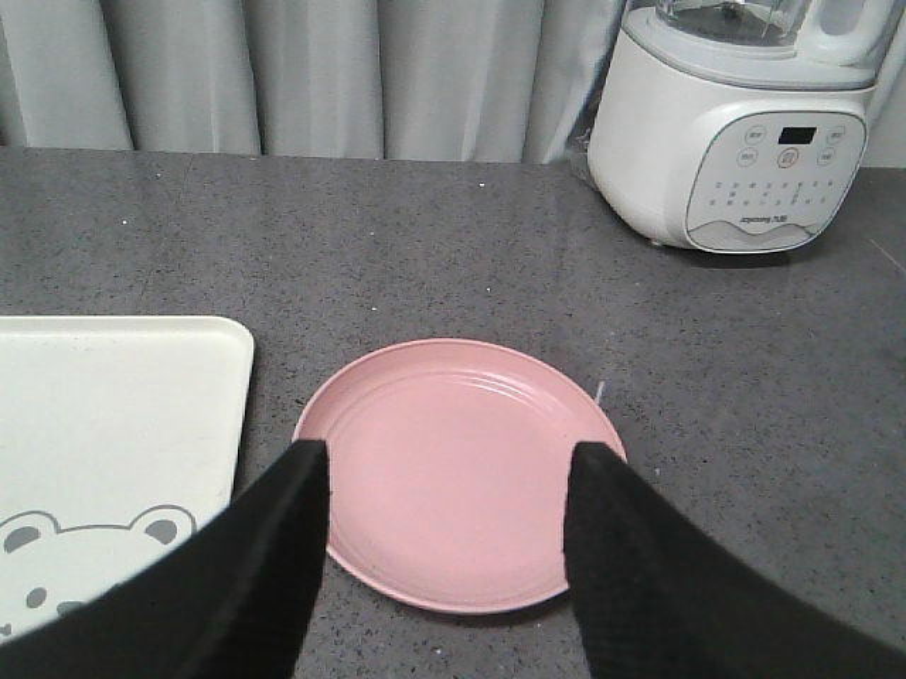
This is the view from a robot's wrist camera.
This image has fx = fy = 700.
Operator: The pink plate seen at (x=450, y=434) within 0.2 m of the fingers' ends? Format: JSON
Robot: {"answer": false}
